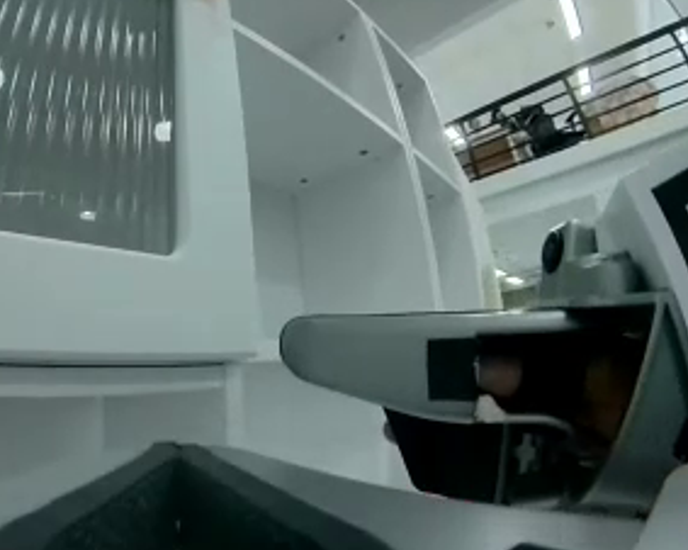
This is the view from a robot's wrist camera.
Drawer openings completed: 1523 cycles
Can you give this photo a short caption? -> A tilted close-up of indoor shelving and a cabinet, with a railing above in the background.
Please verify whether the lens is less than 30cm from the surface at (300, 8). Yes or no? -> no
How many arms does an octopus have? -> An octopus has eight arms.
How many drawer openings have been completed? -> 1523 cycles
distance camera the surface at (227, 171)
Answer in centimeters. Use a full sentence. -> Looking through the camera, the surface at (227, 171) is about 24.3cm away.
Does the surface at (472, 69) fall at a range of less than 300cm from the camera? Yes or no? -> no
Can you tell how far the door at (30, 86) is from the camera, in centimeters? Use a full sentence. -> The image puts the door at (30, 86) at a depth of 13.7cm.
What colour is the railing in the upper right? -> The railing is black.
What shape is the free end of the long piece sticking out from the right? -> Its free end is rounded.
